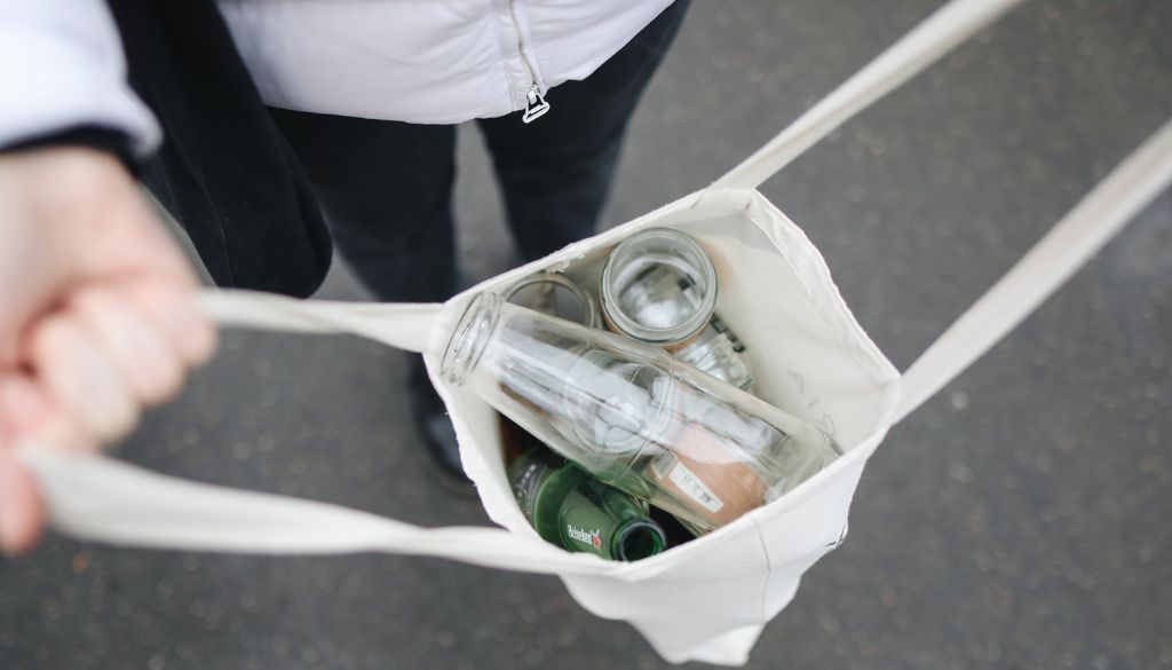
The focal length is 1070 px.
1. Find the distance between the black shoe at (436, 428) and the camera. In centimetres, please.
108.0 centimetres
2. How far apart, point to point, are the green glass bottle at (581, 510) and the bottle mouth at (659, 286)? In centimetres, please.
14.8 centimetres
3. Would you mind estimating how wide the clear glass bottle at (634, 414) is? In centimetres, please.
8.1 centimetres
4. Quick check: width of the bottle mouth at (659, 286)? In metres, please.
0.074 metres
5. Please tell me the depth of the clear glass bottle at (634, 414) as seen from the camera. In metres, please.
0.604 metres
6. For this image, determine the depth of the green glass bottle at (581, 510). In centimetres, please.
66.0 centimetres
